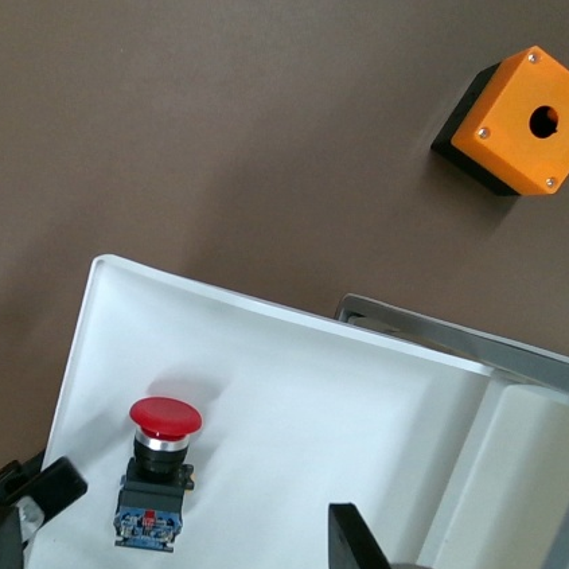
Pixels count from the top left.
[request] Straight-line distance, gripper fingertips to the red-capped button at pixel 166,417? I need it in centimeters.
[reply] 10.5 cm.
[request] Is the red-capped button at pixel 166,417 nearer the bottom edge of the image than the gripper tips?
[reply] No.
